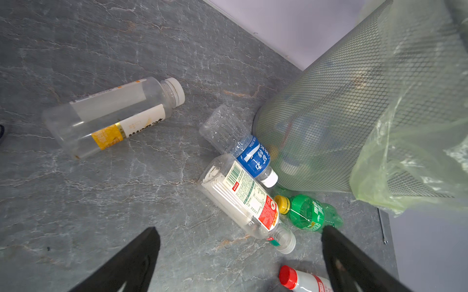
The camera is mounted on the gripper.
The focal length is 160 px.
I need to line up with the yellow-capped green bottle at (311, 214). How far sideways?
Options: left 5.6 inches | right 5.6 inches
right 5.6 inches
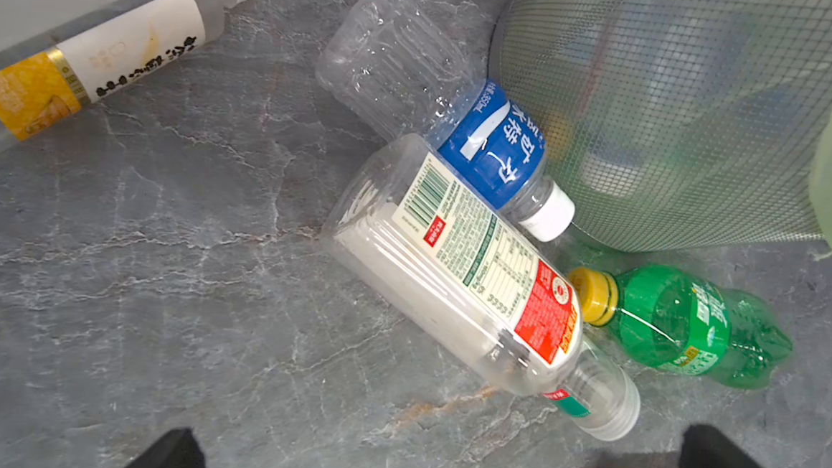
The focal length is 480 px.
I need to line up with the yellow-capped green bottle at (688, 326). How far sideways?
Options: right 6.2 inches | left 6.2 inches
right 6.2 inches
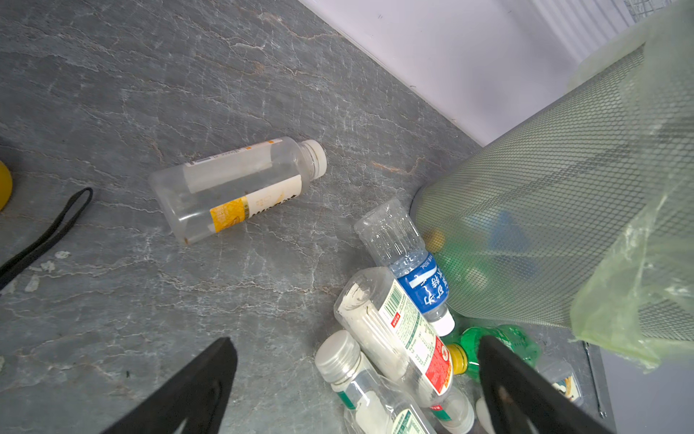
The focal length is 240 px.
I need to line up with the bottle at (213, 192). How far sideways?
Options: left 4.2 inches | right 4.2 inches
left 4.2 inches
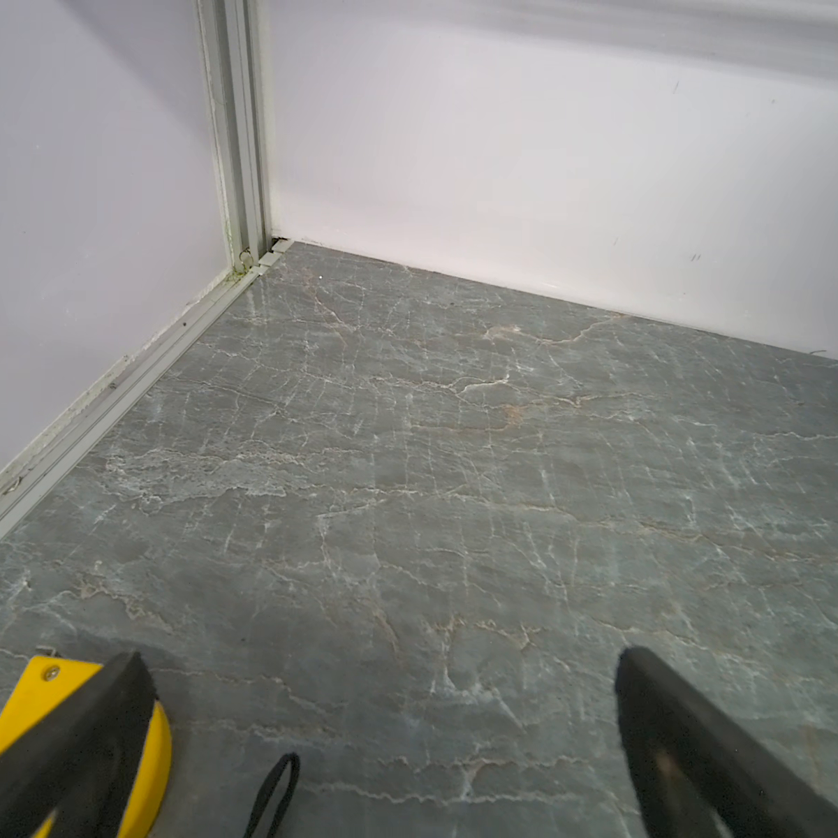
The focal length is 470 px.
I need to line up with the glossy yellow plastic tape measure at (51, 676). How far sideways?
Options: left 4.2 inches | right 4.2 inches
left 4.2 inches
